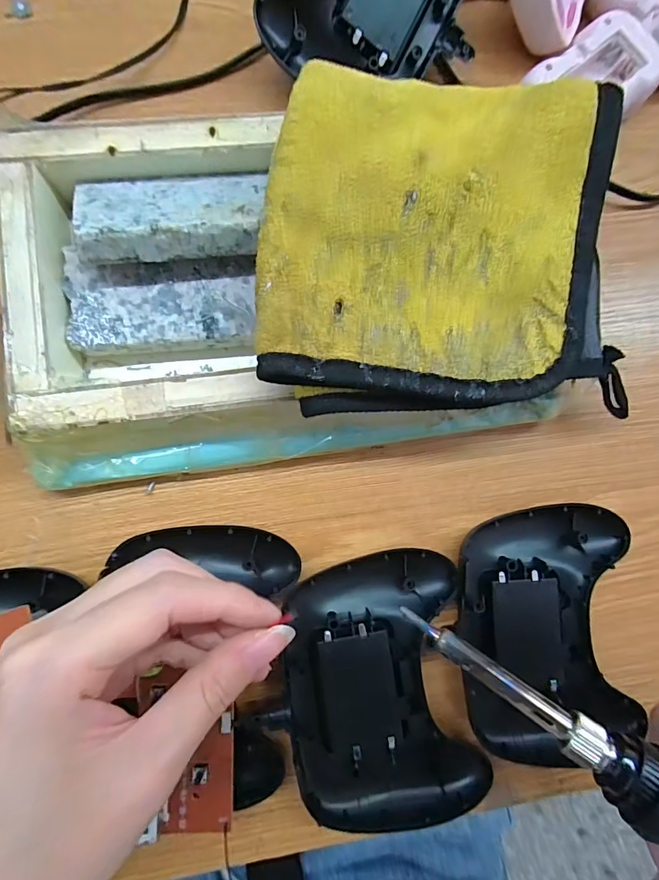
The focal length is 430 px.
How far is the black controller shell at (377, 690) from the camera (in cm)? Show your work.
Endpoints: (386, 550), (386, 832)
Actual size ≈ 13.8 cm
Size in pixels = 832 - 550 = 282 px
Distance = focal length * actual size / size in pixels = 430 * 13.8 / 282 = 21.0 cm
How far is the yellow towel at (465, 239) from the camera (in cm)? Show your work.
Endpoints: (257, 239), (597, 239)
Actual size ≈ 14.3 cm
Size in pixels = 597 - 257 = 340 px
Distance = focal length * actual size / size in pixels = 430 * 14.3 / 340 = 18.1 cm
